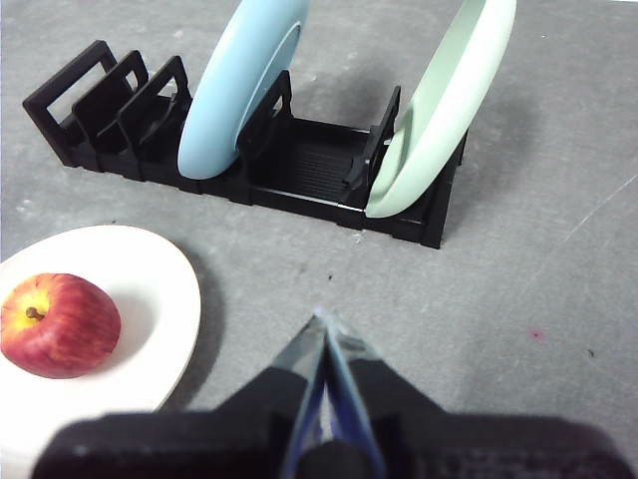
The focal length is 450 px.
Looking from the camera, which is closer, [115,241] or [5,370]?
[5,370]

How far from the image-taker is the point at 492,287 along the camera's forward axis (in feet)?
1.16

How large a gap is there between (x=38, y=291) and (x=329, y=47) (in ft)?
1.49

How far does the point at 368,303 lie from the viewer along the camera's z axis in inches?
14.01

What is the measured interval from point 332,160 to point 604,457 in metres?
0.42

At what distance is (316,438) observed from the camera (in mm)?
110

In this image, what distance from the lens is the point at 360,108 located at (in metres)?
0.51

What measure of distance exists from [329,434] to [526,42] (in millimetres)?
532

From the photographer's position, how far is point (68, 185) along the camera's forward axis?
47.0 centimetres

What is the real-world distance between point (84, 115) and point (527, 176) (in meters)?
0.43

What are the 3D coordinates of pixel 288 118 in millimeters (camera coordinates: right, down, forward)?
(-40, -125, 470)

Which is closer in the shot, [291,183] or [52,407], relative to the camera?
[52,407]

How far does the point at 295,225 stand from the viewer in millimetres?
412

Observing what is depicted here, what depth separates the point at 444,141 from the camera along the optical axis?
0.868ft

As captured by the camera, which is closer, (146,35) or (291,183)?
(291,183)

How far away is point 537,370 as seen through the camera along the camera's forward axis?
31.2 centimetres

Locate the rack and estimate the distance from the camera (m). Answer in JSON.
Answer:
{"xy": [300, 165], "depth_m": 0.454}

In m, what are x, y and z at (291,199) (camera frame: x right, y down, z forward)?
(-0.032, -0.036, 0.409)
